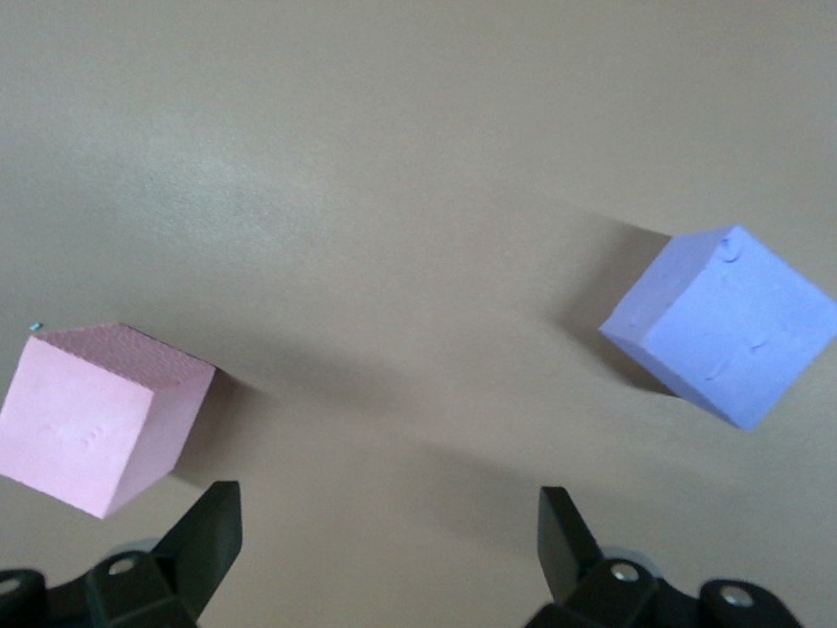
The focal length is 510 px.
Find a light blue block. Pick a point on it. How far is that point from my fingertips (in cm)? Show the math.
Where the fingertips would meet: pixel (390, 511), depth ≈ 16.4 cm
Light blue block: pixel (725, 323), depth ≈ 20.3 cm
Ahead = object depth - fingertip depth = 20.3 - 16.4 = 3.9 cm
Right of the fingertips ≈ 13.2 cm
Down from the fingertips ≈ -6.1 cm
Straight-line distance = √(ahead² + right² + down²) = √(3.9² + 13.2² + (-6.1)²) = 15.1 cm
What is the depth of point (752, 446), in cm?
26.5
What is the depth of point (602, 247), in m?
0.26
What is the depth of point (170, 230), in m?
0.27
